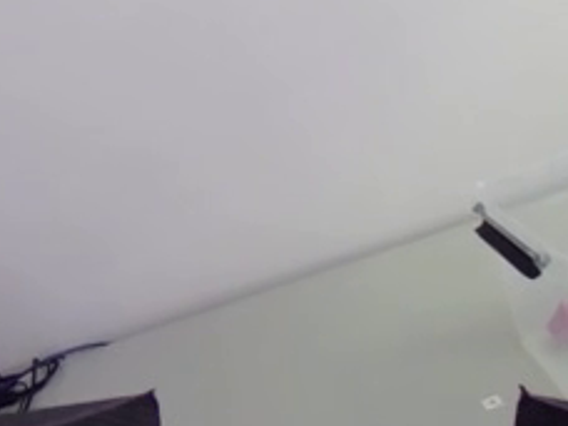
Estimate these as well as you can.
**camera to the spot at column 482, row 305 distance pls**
0.626 m

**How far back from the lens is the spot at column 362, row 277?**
0.779 m

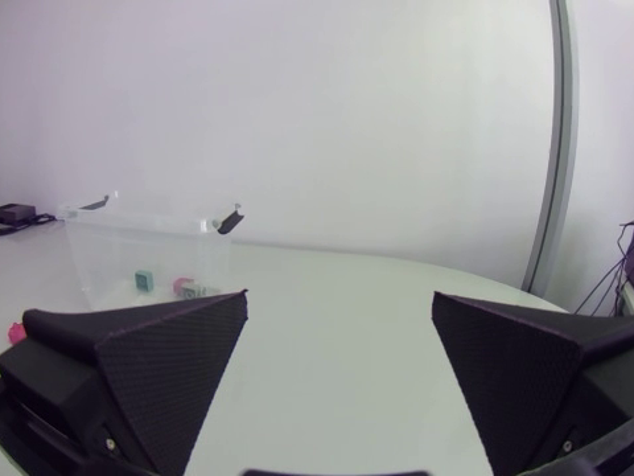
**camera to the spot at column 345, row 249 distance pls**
0.822 m

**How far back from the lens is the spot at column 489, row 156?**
0.734 m

